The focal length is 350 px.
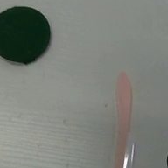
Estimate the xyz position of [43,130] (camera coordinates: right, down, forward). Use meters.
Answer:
(-0.032, 0.037, 0.272)

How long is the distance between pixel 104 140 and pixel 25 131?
0.205 ft

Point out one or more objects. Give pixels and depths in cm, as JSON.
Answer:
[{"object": "compact", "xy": [19, 35], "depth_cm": 28.9}, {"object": "pink stick", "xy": [123, 140], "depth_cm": 27.1}]

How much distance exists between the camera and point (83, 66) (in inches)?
11.36

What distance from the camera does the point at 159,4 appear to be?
0.31 m

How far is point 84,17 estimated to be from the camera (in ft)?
0.99

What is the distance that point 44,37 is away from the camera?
28.9 centimetres

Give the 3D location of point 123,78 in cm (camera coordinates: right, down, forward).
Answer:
(3.2, -0.4, 28.6)

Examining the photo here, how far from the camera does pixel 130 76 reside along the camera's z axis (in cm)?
28.7

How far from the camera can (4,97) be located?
0.28 meters

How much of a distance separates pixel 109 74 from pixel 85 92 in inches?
0.99

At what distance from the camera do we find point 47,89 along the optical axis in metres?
0.28

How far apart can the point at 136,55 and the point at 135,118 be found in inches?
2.12

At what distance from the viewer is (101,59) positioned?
0.29m

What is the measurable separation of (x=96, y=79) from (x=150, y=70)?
0.147 ft

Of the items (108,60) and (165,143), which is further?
(108,60)
